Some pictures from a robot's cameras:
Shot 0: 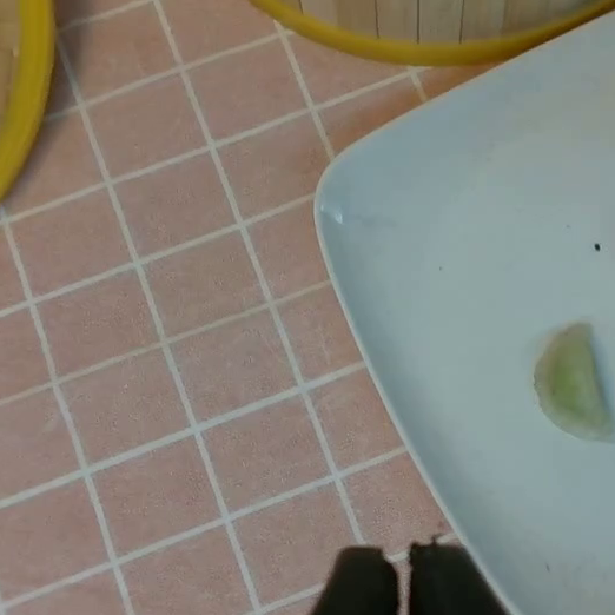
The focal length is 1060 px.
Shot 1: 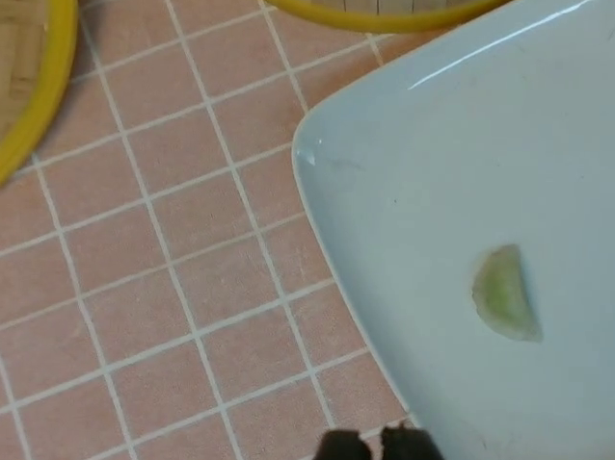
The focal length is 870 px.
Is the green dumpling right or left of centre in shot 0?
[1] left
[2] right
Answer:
2
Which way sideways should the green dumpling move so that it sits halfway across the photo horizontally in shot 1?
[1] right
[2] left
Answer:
2
